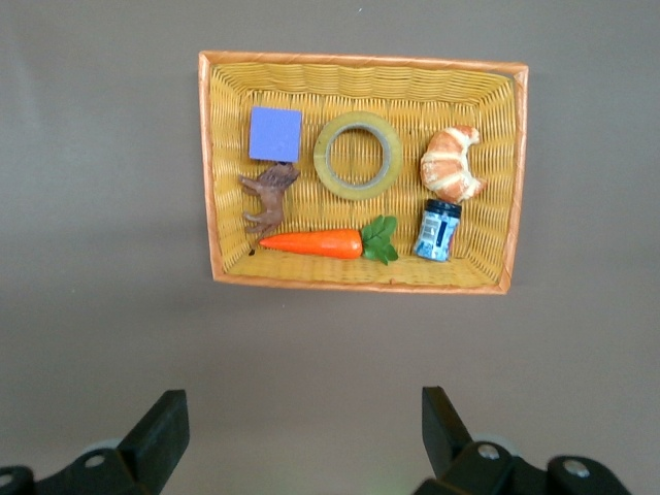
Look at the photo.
Operator check: the tape at column 367, row 121 left or right of TCP?
The tape at column 367, row 121? right.
Homework: given the wrist camera view, must the robot's hand move up or down to point directly at the carrot at column 340, row 242?
Up, in the camera frame.
Along the line the hand is pointing, how far ahead of the fingertips does the croissant at column 448, row 177 lie? Use m.
0.361 m along the approach axis.
Please give the horizontal and the vertical move that line up the jaws with the croissant at column 448, row 177. Use m.
0.163 m right and 0.110 m up, then it's aligned.
How deep is the tape at column 367, row 121 relative to the fingertips, in the gripper's pointing direction? Use m.
0.355 m more.
Work out how far the purple cube at column 273, row 126 is from the camera's viewpoint. Use m.
I'd say 0.483 m.
wrist camera vertical offset from the gripper axis to the tape at column 367, row 121
Use m.
Roughly 0.179 m up.
remaining TCP advance to the carrot at column 340, row 242? Use m.
0.389 m forward.
